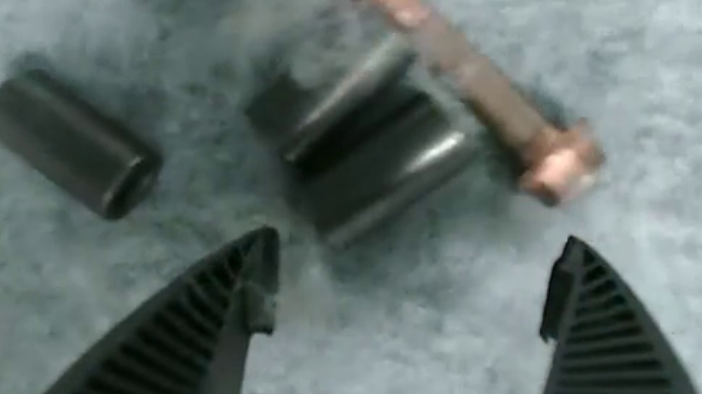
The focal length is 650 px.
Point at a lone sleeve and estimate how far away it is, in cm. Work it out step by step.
Location: (71, 145)
Edges: (45, 177), (96, 107)
Apparent size = sqrt((96 - 45)**2 + (177 - 107)**2) = 87 px
Physical size ~ 1.8 cm
Depth = focal length * physical size / apparent size = 650 * 1.8 / 87 = 13.4 cm
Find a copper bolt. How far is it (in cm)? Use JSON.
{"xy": [458, 68], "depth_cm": 13.8}
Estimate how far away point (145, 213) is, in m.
0.144
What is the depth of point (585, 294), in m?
0.103
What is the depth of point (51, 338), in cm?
14.3
